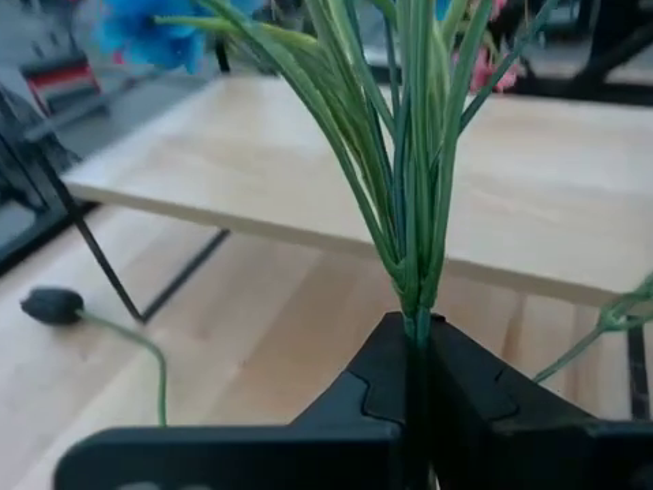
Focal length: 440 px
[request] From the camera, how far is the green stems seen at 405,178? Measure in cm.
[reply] Roughly 9.4 centimeters.
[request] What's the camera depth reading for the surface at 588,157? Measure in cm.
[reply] Roughly 26.3 centimeters.
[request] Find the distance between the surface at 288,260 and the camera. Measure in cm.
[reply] Roughly 44.9 centimeters.
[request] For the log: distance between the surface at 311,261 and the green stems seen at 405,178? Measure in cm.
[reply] Roughly 35.2 centimeters.
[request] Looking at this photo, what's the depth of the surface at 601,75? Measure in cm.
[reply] Roughly 58.5 centimeters.
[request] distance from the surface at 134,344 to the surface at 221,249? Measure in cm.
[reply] Roughly 12.9 centimeters.
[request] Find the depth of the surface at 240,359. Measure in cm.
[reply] Roughly 36.4 centimeters.
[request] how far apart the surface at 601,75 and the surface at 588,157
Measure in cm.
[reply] Roughly 43.2 centimeters.
